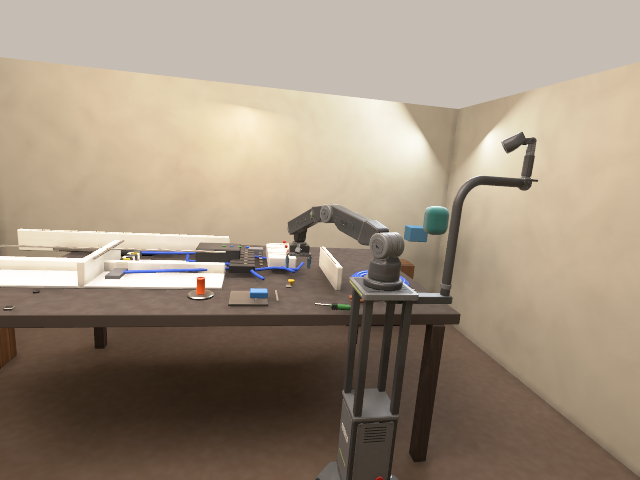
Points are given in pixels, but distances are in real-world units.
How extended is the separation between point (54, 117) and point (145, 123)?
0.637 m

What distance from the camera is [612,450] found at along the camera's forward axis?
1834 millimetres

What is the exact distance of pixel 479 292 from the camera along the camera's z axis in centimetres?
292.6

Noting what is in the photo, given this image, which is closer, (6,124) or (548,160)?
(548,160)

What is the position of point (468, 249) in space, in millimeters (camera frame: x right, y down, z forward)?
(1242, 79, 3093)

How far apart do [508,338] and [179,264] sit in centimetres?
222.5

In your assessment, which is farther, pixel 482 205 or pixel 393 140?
pixel 393 140

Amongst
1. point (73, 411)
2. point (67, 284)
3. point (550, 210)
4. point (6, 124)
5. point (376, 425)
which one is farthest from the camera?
point (6, 124)

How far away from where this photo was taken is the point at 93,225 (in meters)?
2.968

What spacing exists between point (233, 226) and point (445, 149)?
6.646ft

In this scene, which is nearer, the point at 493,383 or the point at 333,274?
the point at 333,274

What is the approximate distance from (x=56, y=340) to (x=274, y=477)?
75.50 inches

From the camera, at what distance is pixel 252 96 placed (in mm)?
2988

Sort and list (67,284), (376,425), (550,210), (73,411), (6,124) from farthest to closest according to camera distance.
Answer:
(6,124) → (550,210) → (73,411) → (67,284) → (376,425)

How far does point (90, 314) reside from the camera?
4.321 ft

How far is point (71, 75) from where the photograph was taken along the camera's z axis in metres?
2.736

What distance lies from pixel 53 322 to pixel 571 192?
2579 mm

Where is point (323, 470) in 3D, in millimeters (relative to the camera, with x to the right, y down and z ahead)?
(15, 969, 1554)

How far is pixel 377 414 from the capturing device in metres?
1.293

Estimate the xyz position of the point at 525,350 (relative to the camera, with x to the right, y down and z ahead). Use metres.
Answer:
(1.348, 0.725, 2.425)

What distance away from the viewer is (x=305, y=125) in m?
3.108

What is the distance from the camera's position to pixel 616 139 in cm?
187.1

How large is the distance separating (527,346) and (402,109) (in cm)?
210.5
